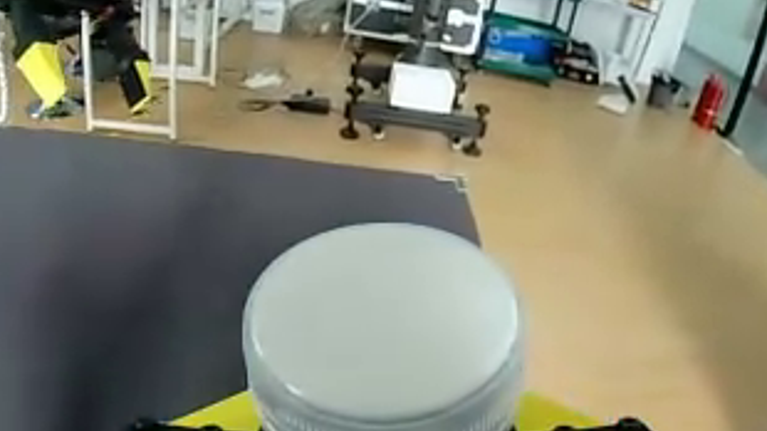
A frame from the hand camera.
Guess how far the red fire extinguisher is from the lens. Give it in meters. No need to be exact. 3.69m or so.
